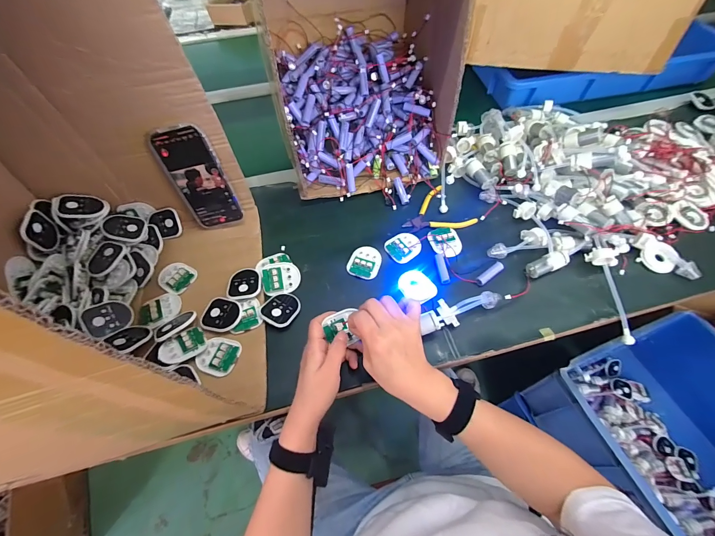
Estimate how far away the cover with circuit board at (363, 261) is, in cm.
52.4
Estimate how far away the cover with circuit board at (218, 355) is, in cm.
43.2
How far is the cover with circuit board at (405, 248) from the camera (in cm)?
53.8
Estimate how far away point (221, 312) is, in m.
0.460
